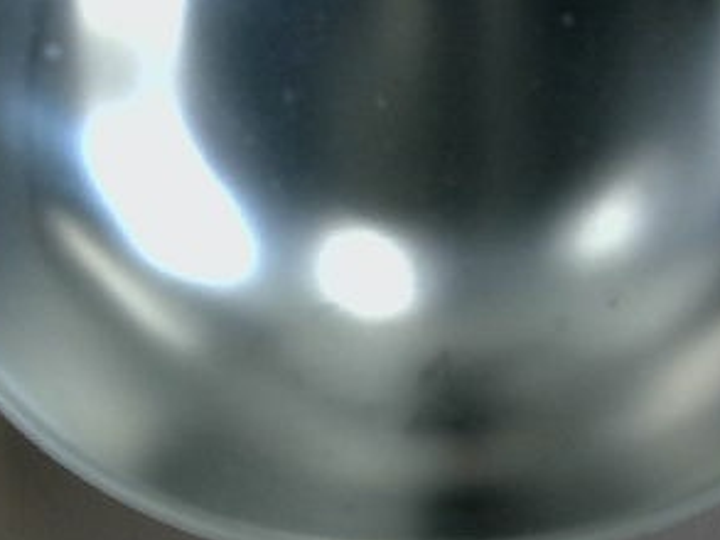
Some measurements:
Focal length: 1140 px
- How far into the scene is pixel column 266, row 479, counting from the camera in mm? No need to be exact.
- about 114 mm
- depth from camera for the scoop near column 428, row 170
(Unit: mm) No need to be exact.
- about 136 mm
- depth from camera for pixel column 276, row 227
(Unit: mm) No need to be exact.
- about 133 mm
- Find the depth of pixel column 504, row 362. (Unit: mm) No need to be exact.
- about 128 mm
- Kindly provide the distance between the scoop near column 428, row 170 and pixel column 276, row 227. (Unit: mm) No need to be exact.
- about 19 mm
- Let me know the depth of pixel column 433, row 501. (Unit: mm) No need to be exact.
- about 114 mm
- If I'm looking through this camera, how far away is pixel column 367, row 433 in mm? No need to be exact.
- about 122 mm
